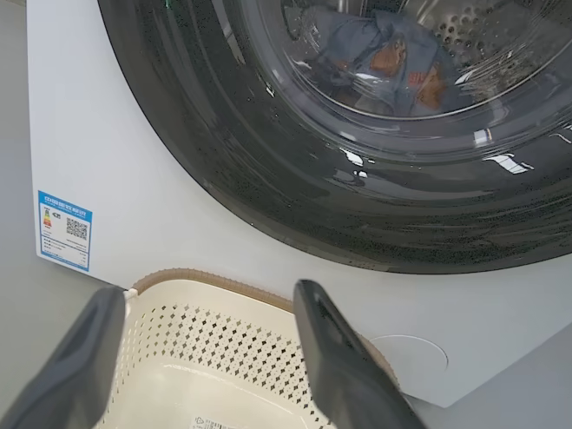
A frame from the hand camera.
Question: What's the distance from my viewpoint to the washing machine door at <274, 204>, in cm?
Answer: 36.2 centimeters

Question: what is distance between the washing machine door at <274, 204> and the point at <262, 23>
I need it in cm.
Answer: 14.2 centimeters

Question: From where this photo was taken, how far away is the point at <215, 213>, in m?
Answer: 0.416 meters

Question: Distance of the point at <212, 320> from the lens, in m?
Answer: 0.467 meters

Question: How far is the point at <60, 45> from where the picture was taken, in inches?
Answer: 12.8 inches

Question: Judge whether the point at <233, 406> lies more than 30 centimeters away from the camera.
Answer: yep

